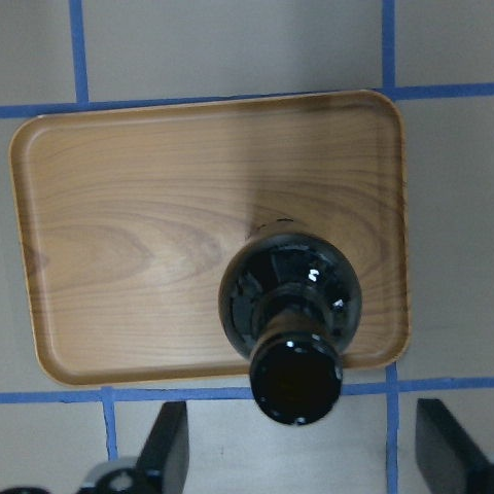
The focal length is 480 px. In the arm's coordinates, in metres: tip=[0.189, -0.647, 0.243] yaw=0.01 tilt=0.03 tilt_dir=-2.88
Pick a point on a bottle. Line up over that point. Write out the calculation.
Bottle: pixel (288, 290)
Spot straight below the gripper: (286, 285)
Error right in the image ≈ -0.003 m
Error up in the image ≈ 0.034 m
Image right, in the arm's axes = (cos(yaw), sin(yaw)) = (cos(0.01), sin(0.01)) = (1.000, 0.010)
Image up, in the arm's axes = (-sin(yaw), cos(yaw)) = (-0.010, 1.000)
Move = error right · image right + error up · image up = -0.003 · (1.000, 0.010) + 0.034 · (-0.010, 1.000) = (-0.003, 0.034) m
Target = tip + move = (0.189, -0.647) + (-0.003, 0.034) = (0.186, -0.613) m
Length of the move = √((-0.003)² + 0.034²) = 0.034 m
Lined up to begin with (within 0.02 m)? 0.034 ≥ 0.02, so no
